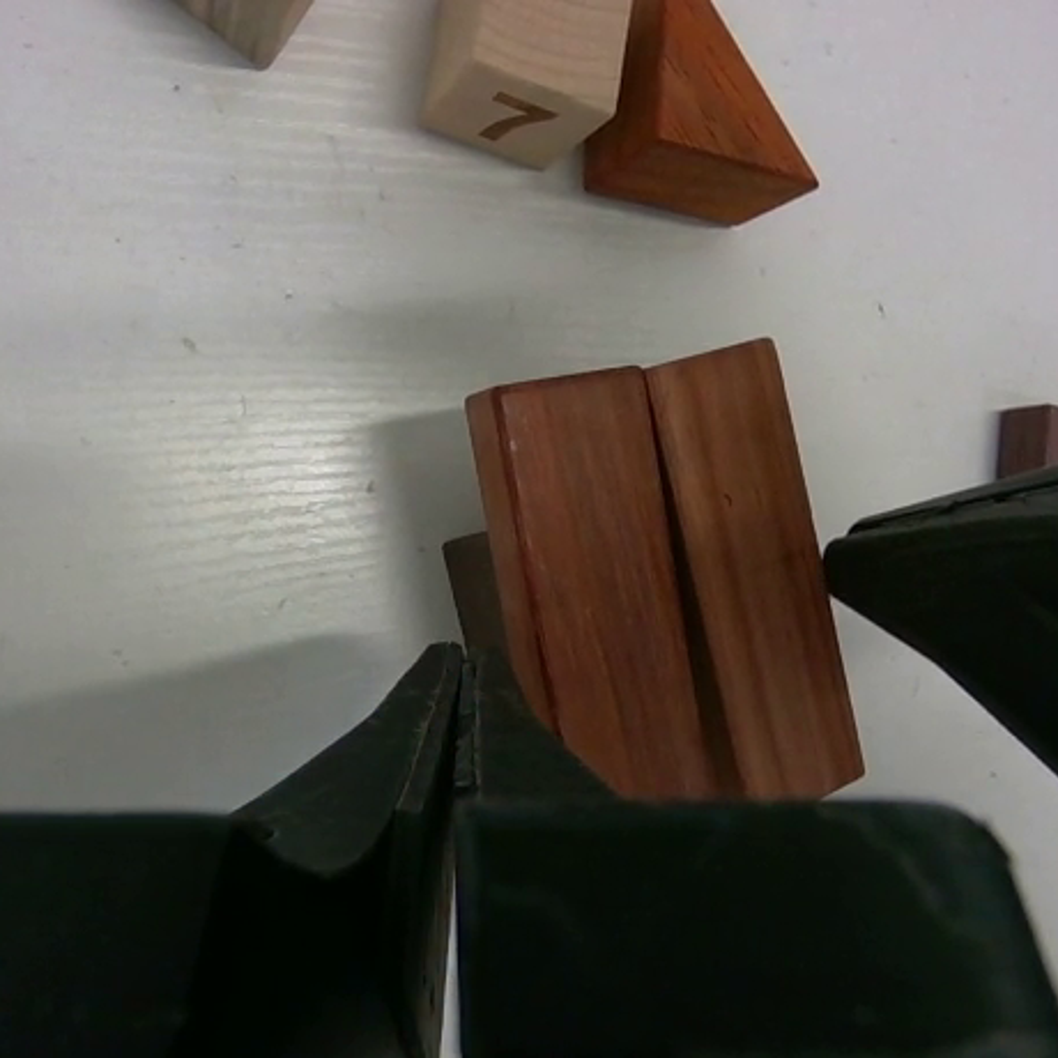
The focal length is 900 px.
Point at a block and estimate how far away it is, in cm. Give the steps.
Position in the image: (527, 70)
Opposite edges: (434, 61), (618, 89)
Apparent size = √((618 - 434)² + (89 - 61)²) = 186 px
Actual size ≈ 3.5 cm
Depth = focal length × actual size / apparent size = 900 × 3.5 / 186 = 16.9 cm
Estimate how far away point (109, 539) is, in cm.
16.1
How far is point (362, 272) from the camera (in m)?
0.178
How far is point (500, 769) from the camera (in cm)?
9.0
